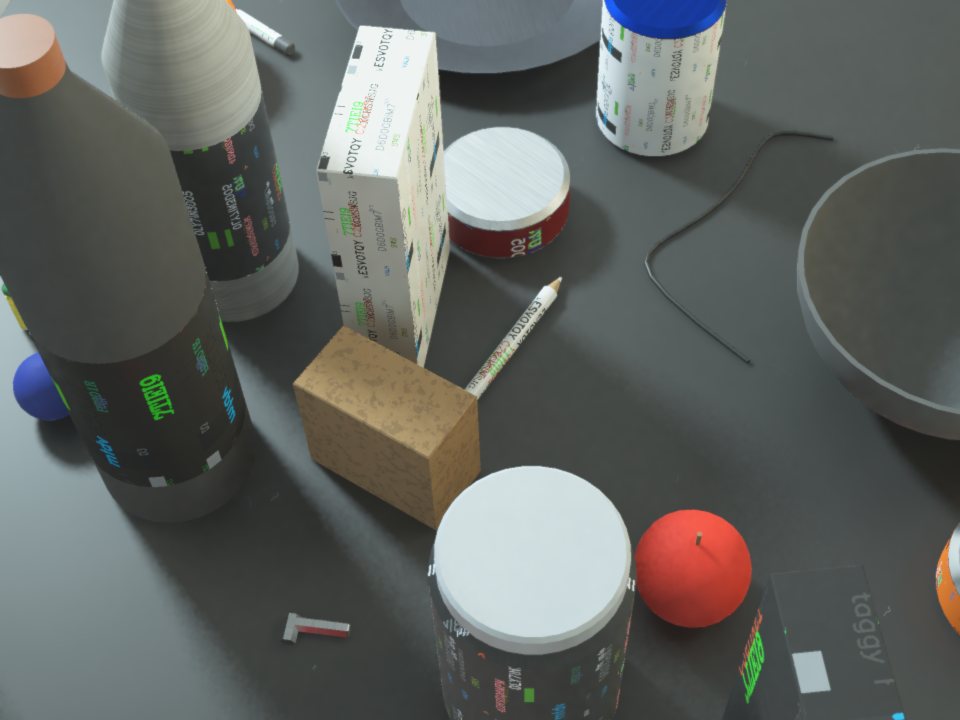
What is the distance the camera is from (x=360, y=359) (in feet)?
2.40

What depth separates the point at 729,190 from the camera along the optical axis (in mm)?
891

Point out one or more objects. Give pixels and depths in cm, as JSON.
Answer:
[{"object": "box", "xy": [389, 425], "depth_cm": 70.9}, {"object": "can", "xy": [657, 73], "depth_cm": 84.7}]

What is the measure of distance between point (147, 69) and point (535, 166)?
26.7 centimetres

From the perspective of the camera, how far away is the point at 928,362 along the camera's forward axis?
811 millimetres

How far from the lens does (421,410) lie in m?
0.71

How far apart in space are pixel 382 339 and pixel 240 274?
3.79 inches

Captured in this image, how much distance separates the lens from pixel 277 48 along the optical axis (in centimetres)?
97.3

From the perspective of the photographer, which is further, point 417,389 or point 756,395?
point 756,395

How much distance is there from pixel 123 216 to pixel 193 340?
99 millimetres

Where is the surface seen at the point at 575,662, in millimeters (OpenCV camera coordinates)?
(39, 125, 577)

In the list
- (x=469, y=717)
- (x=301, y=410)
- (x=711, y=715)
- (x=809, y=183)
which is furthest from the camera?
(x=809, y=183)

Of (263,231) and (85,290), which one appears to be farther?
(263,231)

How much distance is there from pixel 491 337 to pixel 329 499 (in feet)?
0.46

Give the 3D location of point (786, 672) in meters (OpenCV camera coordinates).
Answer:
(0.117, 0.119, 0.534)

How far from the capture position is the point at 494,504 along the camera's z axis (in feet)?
1.96

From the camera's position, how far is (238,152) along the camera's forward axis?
0.74 meters

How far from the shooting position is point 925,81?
94.5 cm
